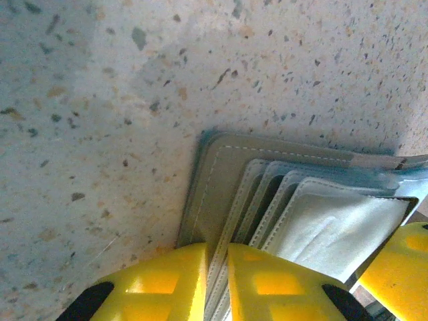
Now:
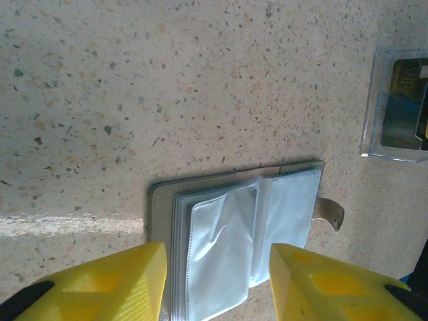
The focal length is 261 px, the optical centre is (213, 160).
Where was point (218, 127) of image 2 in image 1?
[316, 63]
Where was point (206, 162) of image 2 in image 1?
[290, 123]
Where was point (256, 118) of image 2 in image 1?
[366, 55]
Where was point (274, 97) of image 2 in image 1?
[395, 24]
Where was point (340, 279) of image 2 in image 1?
on the gripper
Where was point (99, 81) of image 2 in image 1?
out of view
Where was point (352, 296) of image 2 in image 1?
on the gripper
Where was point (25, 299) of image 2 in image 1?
on the gripper
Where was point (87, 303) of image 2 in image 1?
on the gripper
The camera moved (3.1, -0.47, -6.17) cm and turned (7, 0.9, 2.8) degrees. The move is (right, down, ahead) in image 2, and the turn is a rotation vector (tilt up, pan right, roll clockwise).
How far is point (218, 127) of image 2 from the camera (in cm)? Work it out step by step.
In image 1: (316, 63)
Lens distortion: small
With the camera's turn undone = (316, 63) rotated by (-7, -0.9, -2.8) degrees = (304, 94)
Parallax in x = 304 - 218 = 86 px
Pixels from centre = 304 - 213 = 91 px
Depth = (focal length × move right - pixels from centre × move ahead) / parallax = (261 × 3.1 - 91 × (-6.17)) / 86 = (809.1 - (-561.47)) / 86 = 1370.57 / 86 = 15.9 cm
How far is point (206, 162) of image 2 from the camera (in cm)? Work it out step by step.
In image 1: (290, 123)
Lens distortion: small
With the camera's turn undone = (290, 123) rotated by (-7, -0.9, -2.8) degrees = (284, 152)
Parallax in x = 284 - 206 = 78 px
Pixels from centre = 284 - 213 = 71 px
Depth = (focal length × move right - pixels from centre × move ahead) / parallax = (261 × 3.1 - 71 × (-6.17)) / 78 = (809.1 - (-438.07)) / 78 = 1247.17 / 78 = 16.0 cm
